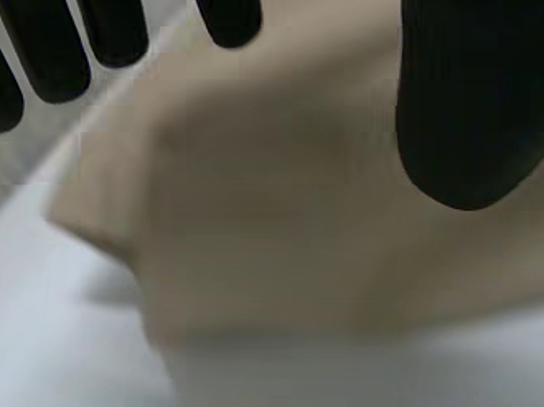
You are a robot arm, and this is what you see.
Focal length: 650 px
Depth of the point at (71, 279) from the viewer? Roughly is fine. Answer: 33 centimeters
Estimate the camera's range to the point at (23, 391). Roughly is fine. Answer: 27 centimeters
Work out how far the point at (61, 147) is from the camera's viewpoint. Roughly is fine. Answer: 56 centimeters
Tell me the distance from the viewpoint to the point at (78, 401). Roughly is fine. Answer: 25 centimeters
How far apart are the point at (23, 391) and the point at (9, 355) in real space, point to point? Roughly is fine. Answer: 4 centimeters
How far does the point at (78, 401) sit from the point at (38, 149)? Roughly is fine. Answer: 36 centimeters
depth from camera for the point at (58, 107)
Roughly is fine. Answer: 57 centimeters
From where this photo was taken, how far away is the point at (38, 149)? Roughly is fine. Answer: 56 centimeters
